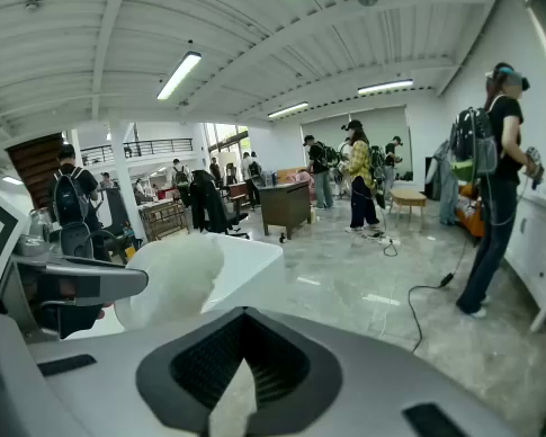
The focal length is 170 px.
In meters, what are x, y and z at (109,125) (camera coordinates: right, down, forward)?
(-2.968, -1.828, 2.091)

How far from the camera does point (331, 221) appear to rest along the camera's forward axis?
2.97 metres

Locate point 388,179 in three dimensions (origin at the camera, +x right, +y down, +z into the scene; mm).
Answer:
(2876, -958, 3873)

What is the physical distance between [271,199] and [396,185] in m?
4.30

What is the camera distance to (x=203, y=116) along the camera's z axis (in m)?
3.78

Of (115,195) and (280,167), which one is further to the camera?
(280,167)

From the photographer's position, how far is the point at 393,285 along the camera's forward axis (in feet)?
4.08

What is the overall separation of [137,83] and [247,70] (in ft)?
6.09

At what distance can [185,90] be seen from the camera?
2.54 meters

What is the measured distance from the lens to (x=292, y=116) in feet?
17.96

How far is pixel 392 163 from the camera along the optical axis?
3.75m

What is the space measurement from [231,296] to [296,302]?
0.80 metres

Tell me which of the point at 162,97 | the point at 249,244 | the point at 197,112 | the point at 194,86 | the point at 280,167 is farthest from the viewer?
the point at 280,167

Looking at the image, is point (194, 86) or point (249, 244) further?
point (194, 86)

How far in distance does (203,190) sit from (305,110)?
510.7 cm

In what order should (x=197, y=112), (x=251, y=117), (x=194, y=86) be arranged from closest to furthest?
1. (x=194, y=86)
2. (x=197, y=112)
3. (x=251, y=117)

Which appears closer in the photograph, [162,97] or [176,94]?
[162,97]

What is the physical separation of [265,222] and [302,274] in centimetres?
117.2

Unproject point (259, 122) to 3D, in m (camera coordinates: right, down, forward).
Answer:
(-0.376, -3.233, 5.306)

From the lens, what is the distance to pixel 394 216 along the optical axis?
2.82 m

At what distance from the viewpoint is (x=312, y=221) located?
3.00m

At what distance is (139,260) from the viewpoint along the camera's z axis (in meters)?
0.15

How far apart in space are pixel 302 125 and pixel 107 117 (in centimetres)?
548.7
